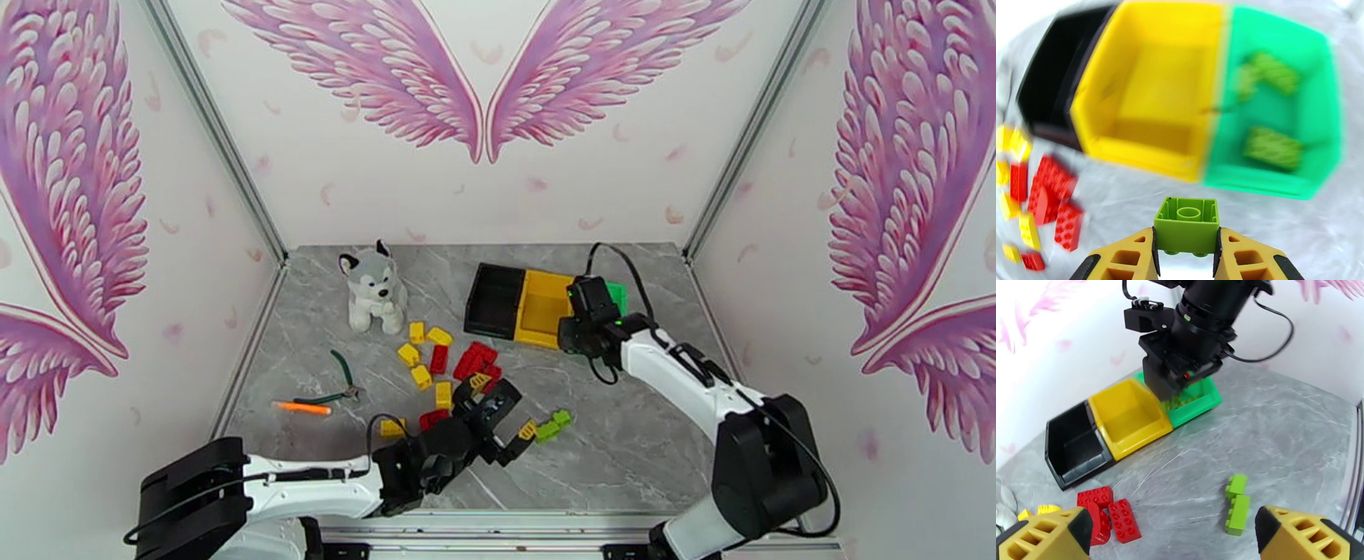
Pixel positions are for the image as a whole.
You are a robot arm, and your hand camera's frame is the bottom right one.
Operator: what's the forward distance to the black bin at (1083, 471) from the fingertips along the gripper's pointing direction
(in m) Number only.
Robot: 0.176
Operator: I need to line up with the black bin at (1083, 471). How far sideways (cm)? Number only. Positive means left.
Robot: 16.1
